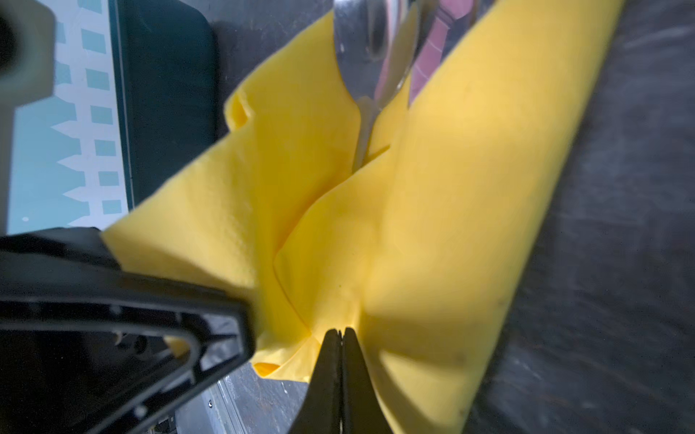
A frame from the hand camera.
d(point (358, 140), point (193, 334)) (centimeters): 7.6
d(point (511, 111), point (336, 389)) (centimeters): 7.9
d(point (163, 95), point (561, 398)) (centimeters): 26.8
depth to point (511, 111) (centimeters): 5.7
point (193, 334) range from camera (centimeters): 6.3
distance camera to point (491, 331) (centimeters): 6.8
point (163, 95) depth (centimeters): 19.1
